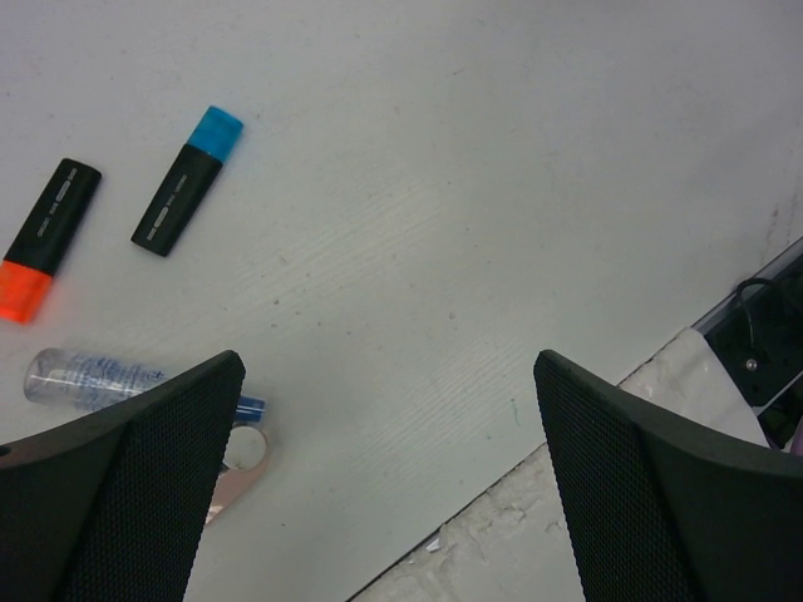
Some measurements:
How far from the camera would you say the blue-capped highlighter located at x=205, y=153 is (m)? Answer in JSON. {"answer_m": 0.316}
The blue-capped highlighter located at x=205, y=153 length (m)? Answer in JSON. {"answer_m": 0.103}
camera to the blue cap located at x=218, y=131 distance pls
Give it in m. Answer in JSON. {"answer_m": 0.321}
